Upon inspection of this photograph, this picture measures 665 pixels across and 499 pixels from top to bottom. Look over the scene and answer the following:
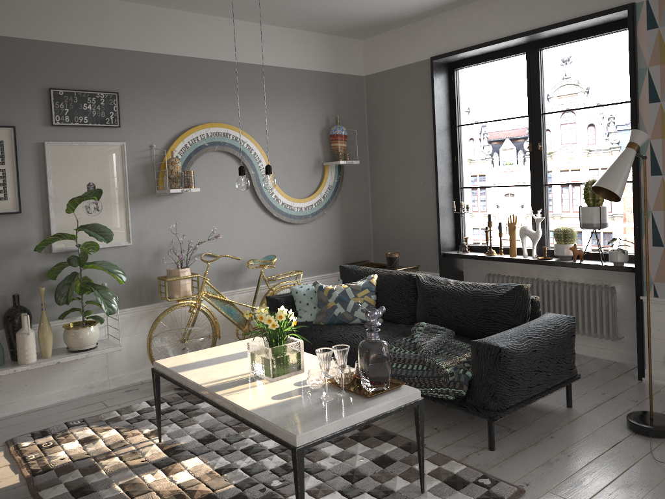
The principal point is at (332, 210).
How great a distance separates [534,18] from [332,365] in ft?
10.6

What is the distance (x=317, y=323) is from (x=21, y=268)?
217 cm

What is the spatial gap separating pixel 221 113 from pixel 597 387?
144 inches

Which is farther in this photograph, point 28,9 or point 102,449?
point 28,9

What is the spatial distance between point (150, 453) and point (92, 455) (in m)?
0.33

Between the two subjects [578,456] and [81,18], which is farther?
[81,18]

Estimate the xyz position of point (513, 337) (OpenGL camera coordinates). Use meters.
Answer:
(1.01, -0.71, -3.21)

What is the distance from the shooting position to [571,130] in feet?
120

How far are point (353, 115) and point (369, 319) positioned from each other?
3.65 metres

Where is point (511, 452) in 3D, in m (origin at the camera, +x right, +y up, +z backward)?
(0.96, -1.30, -3.08)

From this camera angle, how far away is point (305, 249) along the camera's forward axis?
562 centimetres

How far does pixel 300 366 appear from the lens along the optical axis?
2972mm

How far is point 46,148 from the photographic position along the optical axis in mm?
4125

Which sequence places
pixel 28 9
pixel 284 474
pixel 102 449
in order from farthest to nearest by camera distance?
pixel 28 9
pixel 102 449
pixel 284 474

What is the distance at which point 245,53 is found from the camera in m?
5.19

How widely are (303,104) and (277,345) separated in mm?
3124

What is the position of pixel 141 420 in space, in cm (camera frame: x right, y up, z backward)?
(-124, -136, -372)

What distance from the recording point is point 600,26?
434cm

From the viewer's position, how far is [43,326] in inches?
154

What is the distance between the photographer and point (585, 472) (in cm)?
284

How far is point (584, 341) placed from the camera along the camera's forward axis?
469 cm

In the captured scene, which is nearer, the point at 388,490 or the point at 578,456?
the point at 388,490

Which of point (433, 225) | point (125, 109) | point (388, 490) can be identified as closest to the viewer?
point (388, 490)
